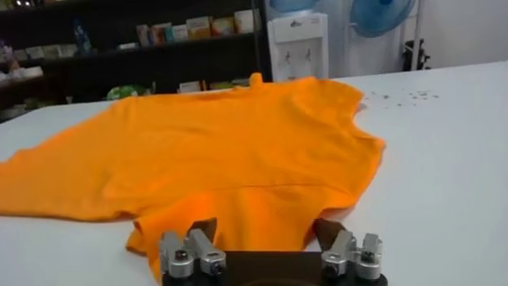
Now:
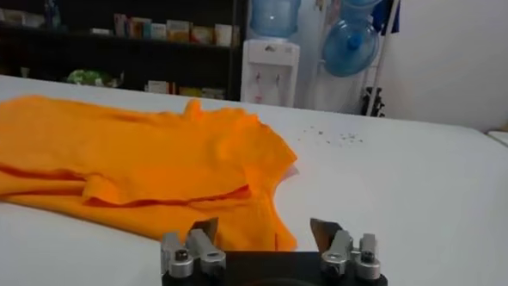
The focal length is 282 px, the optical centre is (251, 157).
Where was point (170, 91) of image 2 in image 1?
[202, 89]
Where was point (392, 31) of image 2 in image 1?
out of view
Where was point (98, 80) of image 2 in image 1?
[133, 93]
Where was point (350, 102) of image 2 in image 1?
[389, 62]
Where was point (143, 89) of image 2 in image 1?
[176, 92]
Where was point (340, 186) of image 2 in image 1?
[435, 148]
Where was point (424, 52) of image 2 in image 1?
out of view
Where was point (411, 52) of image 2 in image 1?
out of view
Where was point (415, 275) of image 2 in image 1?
out of view
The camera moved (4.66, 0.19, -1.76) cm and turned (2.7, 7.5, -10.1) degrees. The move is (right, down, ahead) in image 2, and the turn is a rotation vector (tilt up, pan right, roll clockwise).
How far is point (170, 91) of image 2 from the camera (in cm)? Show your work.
Same point in image 1: (202, 89)
Lens distortion: small
Without the rotation = (202, 89) rotated by (-2.7, -7.5, 10.1) degrees = (176, 90)
Shift in x = 176 − 170 = 6 px, too small to triangulate
Estimated depth ≈ 191.5 cm
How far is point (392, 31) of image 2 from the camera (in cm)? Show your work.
Same point in image 1: out of view, so can't triangulate
Estimated depth ≈ 142.1 cm
